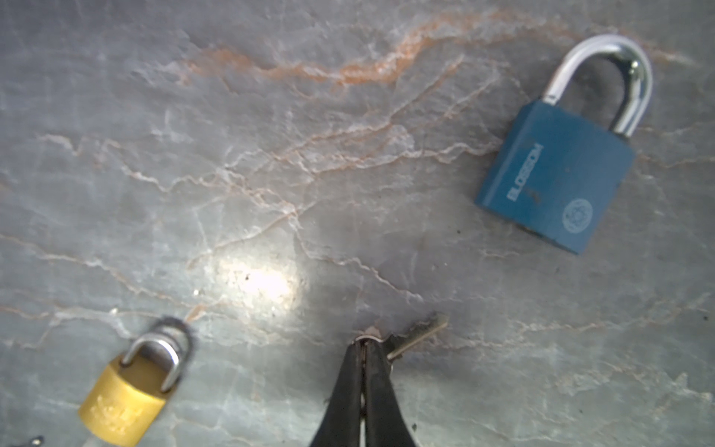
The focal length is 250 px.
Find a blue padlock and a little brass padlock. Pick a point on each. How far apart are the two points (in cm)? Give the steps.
Blue padlock: pixel (562, 165), depth: about 7.7 cm
Little brass padlock: pixel (125, 401), depth: about 9.1 cm
Offset in the image plane: about 16.8 cm
Depth offset = 9.1 - 7.7 = 1.4 cm
Total distance = sqrt(offset in the image plane^2 + depth offset^2) = sqrt(16.8^2 + 1.4^2) = 16.9 cm
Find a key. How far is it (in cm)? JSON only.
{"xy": [398, 343], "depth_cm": 9.9}
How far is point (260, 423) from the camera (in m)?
0.104
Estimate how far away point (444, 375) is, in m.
0.101
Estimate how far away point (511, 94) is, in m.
0.088
